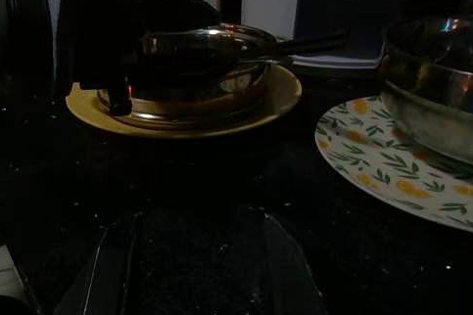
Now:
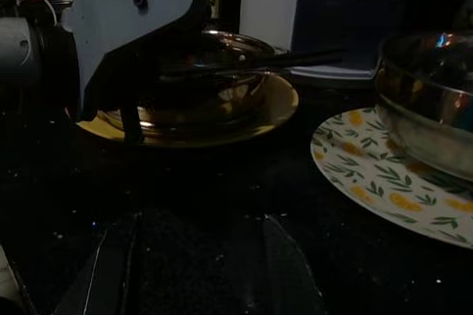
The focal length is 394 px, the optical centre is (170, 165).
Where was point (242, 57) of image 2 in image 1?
[244, 47]
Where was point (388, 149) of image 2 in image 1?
[394, 136]
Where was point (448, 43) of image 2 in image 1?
[454, 27]
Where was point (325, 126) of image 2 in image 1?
[329, 115]
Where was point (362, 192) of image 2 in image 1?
[369, 179]
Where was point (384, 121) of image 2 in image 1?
[389, 109]
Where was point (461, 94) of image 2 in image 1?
[469, 76]
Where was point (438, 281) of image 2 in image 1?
[447, 267]
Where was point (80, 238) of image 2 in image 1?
[82, 230]
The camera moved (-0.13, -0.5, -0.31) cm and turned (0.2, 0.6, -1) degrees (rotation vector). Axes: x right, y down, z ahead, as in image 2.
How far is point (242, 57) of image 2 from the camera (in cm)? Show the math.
Match in image 1: (244, 47)
Lens distortion: small
With the camera's turn undone = (244, 47) rotated by (-0.2, -0.6, 1) degrees = (242, 50)
Shift in y = 50 − 57 = -7 px, too small to triangulate
Depth by eye ≈ 36.9 cm
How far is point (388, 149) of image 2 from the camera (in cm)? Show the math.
Match in image 1: (394, 136)
Lens distortion: small
With the camera's turn undone = (394, 136) rotated by (-0.2, -0.6, 1) degrees = (389, 141)
Shift in y = 141 − 149 = -8 px, too small to triangulate
Depth by eye ≈ 30.1 cm
